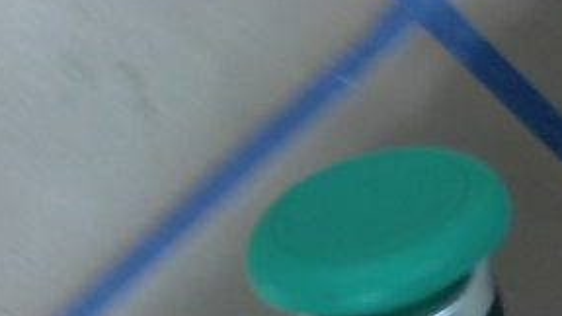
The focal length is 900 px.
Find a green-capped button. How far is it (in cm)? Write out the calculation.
Position in the image: (365, 240)
Edge pixels: (253, 280), (505, 185)
Span in pixels = √((505 − 253)² + (280 − 185)²) = 269 px
Actual span ≈ 4.3 cm
Distance = focal length × actual span ÷ span in pixels = 900 × 4.3 ÷ 269 = 14.4 cm
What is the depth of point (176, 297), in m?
0.284
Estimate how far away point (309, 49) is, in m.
0.261
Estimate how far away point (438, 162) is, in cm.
15.4
